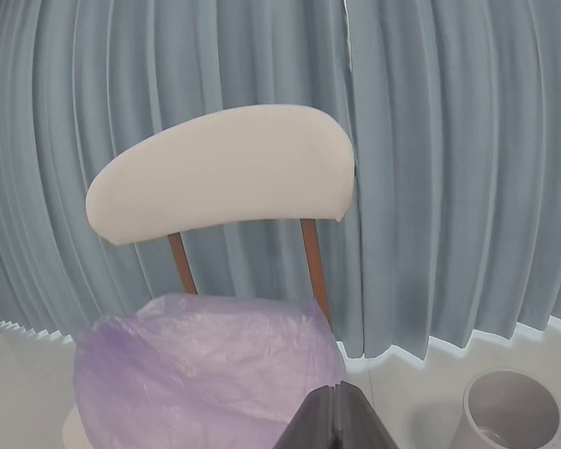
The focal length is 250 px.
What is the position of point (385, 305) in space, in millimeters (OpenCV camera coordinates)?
(332, 256, 709)

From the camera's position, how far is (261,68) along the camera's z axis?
613mm

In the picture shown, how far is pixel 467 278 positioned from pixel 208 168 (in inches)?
30.96

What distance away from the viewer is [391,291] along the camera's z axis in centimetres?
71.8

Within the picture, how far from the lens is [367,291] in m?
0.676

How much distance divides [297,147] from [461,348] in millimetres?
896

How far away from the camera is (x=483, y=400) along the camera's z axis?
36.8 cm

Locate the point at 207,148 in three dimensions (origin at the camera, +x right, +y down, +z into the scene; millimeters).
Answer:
(-117, -121, 390)

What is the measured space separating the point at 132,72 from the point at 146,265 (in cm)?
61.9

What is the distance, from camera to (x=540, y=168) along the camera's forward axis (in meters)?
0.479

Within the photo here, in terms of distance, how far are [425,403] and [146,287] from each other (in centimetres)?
107.3

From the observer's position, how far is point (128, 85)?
0.680 m

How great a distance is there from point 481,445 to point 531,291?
72.4cm

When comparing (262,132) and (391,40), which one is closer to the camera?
(262,132)

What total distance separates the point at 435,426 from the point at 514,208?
0.724 metres

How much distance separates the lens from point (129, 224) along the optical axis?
0.474 m

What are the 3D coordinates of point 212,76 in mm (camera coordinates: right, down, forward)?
(-191, -395, 620)

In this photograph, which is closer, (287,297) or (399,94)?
(399,94)

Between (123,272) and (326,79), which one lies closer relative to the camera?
(326,79)

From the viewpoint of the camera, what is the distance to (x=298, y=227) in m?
0.687

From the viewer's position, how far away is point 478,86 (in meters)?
0.505
